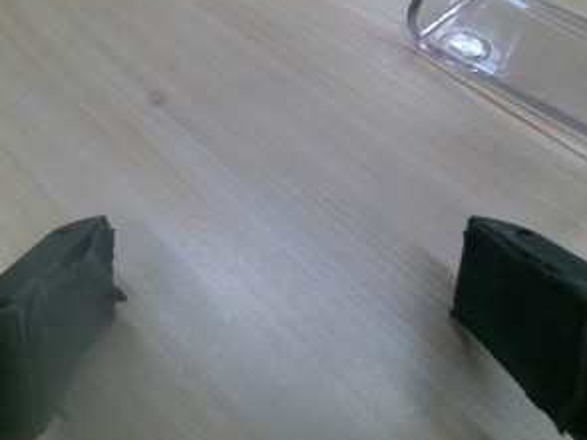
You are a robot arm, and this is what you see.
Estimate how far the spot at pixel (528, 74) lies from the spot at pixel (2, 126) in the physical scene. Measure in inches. Roughly 6.5 inches.
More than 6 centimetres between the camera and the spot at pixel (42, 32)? Yep
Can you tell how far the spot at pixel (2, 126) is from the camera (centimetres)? It's 12.0 centimetres away.
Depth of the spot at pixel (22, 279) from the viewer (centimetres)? It's 6.1 centimetres away.
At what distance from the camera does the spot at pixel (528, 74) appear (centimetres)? Maybe 14.5 centimetres.
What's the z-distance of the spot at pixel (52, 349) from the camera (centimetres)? Its depth is about 6.3 centimetres.
